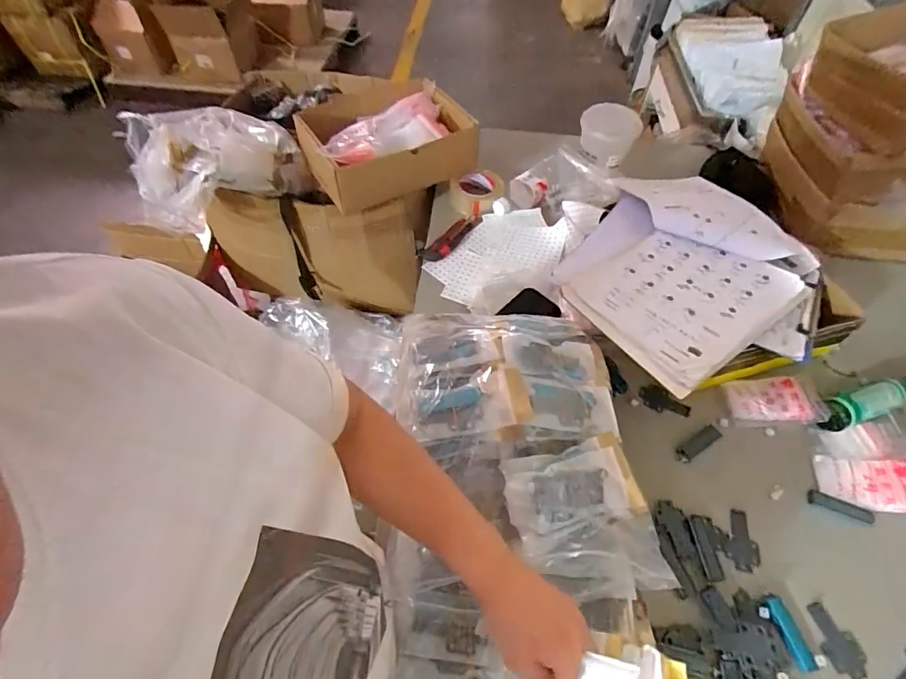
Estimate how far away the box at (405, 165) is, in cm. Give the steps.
Endpoints: (313, 176), (475, 119)
True size ≈ 33.4 cm
Size in the image = √((475 − 313)² + (176 − 119)²) = 172 px
Focal length ≈ 450 px
Depth = focal length × true size / size in the image = 450 × 33.4 / 172 = 87.4 cm
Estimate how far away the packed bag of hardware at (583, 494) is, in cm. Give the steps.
Endpoints: (506, 504), (631, 472)
True size ≈ 14.3 cm
Size in the image = √((631 − 506)² + (504 − 472)²) = 129 px
Depth = focal length × true size / size in the image = 450 × 14.3 / 129 = 49.9 cm
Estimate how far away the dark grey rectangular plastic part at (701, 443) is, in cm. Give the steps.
Endpoints: (676, 458), (717, 427)
True size ≈ 7.6 cm
Size in the image = √((717 − 676)² + (458 − 427)²) = 51 px
Depth = focal length × true size / size in the image = 450 × 7.6 / 51 = 67.1 cm
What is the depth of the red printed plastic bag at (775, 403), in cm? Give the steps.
Endpoints: (725, 401), (821, 399)
True size ≈ 14.9 cm
Size in the image = √((821 − 725)² + (401 − 399)²) = 96 px
Depth = focal length × true size / size in the image = 450 × 14.9 / 96 = 69.8 cm
